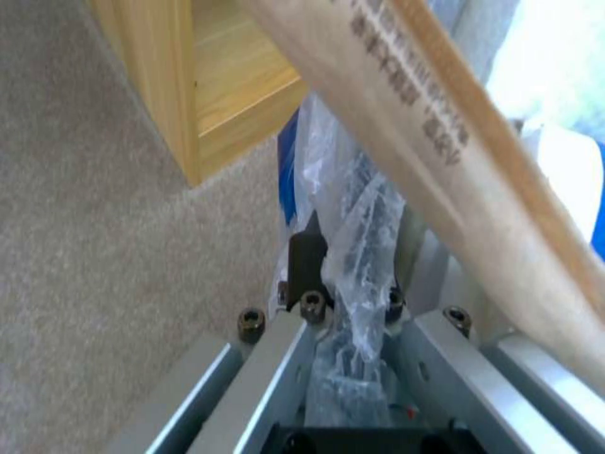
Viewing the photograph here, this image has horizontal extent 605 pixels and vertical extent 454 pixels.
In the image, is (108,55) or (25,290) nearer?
(25,290)

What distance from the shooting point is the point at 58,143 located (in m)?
0.472

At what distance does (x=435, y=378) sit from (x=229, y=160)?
48.0 cm

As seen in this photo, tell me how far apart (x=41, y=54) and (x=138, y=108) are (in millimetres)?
178

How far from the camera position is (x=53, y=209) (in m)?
0.435

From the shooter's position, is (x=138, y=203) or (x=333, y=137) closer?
(x=333, y=137)

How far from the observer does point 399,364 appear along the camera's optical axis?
100 mm

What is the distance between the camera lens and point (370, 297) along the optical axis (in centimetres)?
10.2

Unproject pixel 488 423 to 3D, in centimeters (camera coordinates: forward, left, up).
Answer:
(6.7, -4.1, -3.2)

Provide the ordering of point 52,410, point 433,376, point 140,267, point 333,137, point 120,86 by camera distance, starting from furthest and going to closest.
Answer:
point 120,86 → point 140,267 → point 52,410 → point 333,137 → point 433,376

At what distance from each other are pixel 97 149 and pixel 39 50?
0.629 feet

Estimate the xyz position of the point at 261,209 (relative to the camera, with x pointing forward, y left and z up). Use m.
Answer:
(0.515, 0.066, 0.026)

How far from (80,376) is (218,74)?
1.192ft

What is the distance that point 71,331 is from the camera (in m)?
0.387

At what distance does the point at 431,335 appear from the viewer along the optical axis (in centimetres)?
8.4

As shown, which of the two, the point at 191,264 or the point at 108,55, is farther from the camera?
the point at 108,55

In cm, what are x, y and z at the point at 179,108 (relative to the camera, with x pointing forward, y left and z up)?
(40.0, 16.0, 11.9)

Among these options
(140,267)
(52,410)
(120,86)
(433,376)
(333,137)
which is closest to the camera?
(433,376)

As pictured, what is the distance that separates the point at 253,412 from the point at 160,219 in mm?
453

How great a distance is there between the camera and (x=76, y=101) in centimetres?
50.6

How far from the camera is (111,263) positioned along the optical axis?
1.407 feet

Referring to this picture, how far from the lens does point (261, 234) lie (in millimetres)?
499

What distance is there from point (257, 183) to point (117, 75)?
292mm
